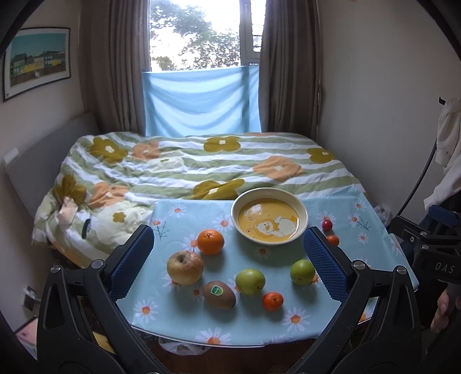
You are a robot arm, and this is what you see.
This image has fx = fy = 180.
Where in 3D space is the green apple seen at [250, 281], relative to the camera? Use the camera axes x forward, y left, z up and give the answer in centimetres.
(27.3, -3.7, -18.7)
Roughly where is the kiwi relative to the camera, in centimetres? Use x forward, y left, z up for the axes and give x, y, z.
(26.1, 1.9, -20.8)
